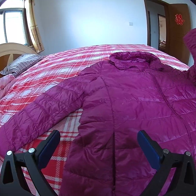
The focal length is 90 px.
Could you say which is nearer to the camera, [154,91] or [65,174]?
[65,174]

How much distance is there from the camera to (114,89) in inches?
9.09

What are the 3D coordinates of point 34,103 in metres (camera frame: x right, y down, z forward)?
(-0.214, 0.014, 0.261)

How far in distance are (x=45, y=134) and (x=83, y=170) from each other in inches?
5.31

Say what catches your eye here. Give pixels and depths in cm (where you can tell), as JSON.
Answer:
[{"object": "striped pillow", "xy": [20, 64]}, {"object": "magenta puffer jacket", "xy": [135, 96], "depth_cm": 20.6}, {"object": "red plaid bed", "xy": [61, 63], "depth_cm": 58.4}]

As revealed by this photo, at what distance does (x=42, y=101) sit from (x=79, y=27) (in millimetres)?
2192

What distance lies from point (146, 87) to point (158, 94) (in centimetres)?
4.1

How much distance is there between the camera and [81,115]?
187 mm

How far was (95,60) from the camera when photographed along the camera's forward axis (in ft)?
1.68

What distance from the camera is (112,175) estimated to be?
0.322ft

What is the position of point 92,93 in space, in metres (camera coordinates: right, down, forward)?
(-0.014, -0.011, 0.238)

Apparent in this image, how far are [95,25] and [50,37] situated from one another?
1.10 m

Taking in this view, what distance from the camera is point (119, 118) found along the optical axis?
6.41 inches

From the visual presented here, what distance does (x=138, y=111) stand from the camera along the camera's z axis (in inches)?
6.70

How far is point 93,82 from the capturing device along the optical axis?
272 mm

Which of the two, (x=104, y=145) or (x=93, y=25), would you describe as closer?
(x=104, y=145)

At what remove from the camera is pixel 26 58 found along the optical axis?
795 mm

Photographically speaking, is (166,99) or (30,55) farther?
(30,55)
